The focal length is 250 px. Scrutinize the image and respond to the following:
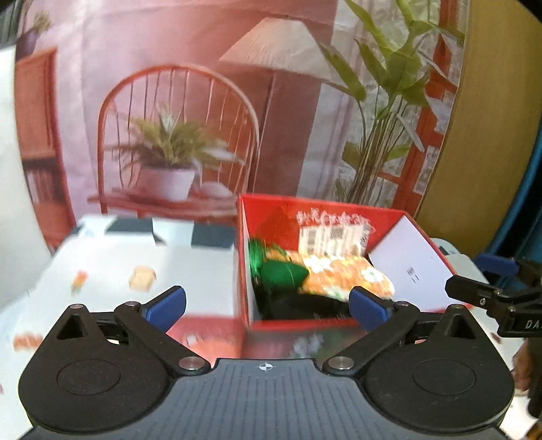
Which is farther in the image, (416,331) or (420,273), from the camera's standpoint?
(420,273)

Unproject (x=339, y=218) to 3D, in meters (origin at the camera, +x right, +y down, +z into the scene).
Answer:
(0.123, -0.017, 0.411)

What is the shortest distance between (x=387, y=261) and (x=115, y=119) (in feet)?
2.157

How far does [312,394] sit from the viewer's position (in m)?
0.046

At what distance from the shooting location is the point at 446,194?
0.613 meters

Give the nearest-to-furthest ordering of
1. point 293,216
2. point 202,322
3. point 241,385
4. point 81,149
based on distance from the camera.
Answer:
1. point 241,385
2. point 202,322
3. point 293,216
4. point 81,149

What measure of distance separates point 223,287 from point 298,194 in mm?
353

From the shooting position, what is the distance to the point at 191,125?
1.701ft

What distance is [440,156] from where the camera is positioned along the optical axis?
0.582m

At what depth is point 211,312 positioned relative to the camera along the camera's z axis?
343 mm

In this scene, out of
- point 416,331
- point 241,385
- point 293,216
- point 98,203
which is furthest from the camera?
point 98,203

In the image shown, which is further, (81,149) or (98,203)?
(98,203)

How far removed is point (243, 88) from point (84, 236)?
17.84 inches

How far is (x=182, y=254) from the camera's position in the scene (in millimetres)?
434

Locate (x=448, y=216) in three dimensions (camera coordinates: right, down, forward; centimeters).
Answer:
(56.1, -3.8, 63.3)

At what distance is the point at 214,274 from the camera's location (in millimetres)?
407

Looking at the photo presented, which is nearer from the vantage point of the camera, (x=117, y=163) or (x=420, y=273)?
(x=420, y=273)

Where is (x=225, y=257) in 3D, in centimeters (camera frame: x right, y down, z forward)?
(-7.2, 5.1, 44.6)

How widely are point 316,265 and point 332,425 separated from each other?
0.360m

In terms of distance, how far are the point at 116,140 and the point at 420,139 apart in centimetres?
78.0

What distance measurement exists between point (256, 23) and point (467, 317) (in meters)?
0.568

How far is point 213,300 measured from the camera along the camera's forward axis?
0.362m

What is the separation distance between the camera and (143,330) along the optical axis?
0.073 metres
